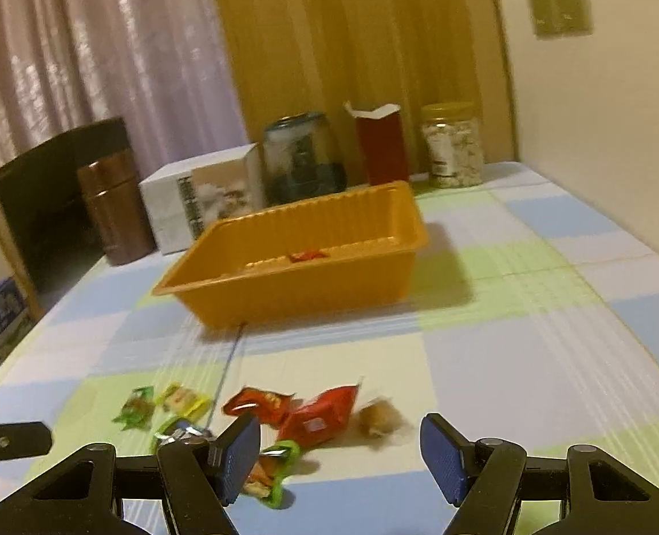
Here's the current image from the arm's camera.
The depth of pixel 142,383 is 14.9in.
Looking through the camera, pixel 528,62 is about 24.6in away.
Relative to the camera, pixel 90,120 sits at a depth of 59.7in.
Pixel 485,458 sits 3.3in from the camera.
Pixel 298,466 sits 9.9in from the camera.
The distance between the lens and pixel 162,55 is 57.6in.
